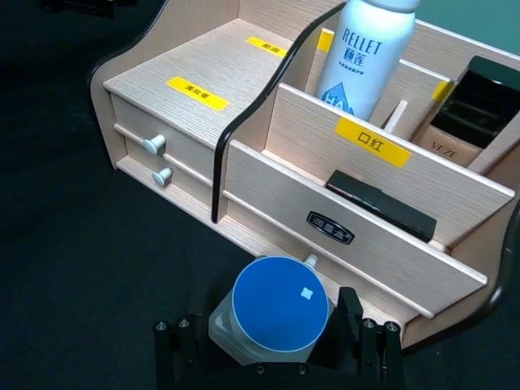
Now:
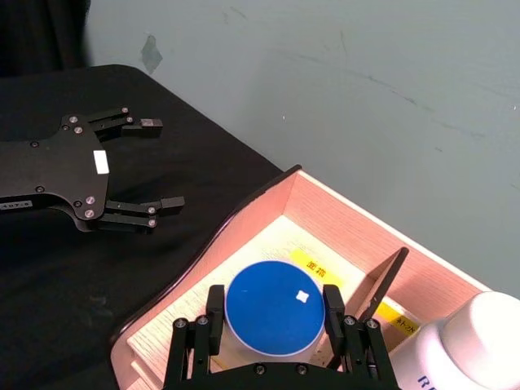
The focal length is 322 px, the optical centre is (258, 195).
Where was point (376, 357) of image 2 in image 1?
on the gripper
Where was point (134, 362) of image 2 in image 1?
[116, 124]
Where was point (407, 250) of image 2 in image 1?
[345, 3]
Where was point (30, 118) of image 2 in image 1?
out of view
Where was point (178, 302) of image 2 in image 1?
[146, 64]
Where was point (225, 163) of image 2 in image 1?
hidden
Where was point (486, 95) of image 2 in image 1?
out of view
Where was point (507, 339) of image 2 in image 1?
out of view
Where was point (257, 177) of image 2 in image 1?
hidden
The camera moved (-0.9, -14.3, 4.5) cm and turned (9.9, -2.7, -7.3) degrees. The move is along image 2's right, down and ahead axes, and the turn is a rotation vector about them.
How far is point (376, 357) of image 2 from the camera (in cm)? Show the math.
In image 1: it moves with the camera, so can't triangulate
Estimated depth ≈ 12.2 cm
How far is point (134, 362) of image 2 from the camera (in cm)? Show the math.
In image 1: (116, 124)
Lens distortion: small
Without the rotation = (116, 124) rotated by (-9.9, 2.7, 7.3) degrees = (143, 166)
Shift in y = 166 − 362 = -196 px
Pixels from centre = 166 − 195 = -29 px
Depth = (focal length × move down − pixels from centre × move ahead) ÷ shift = (322 × (-14.3) − (-29) × 4.5) ÷ (-196) = (-4604.6 − (-130.5)) ÷ (-196) = -4474.1 ÷ (-196) = 22.8 cm
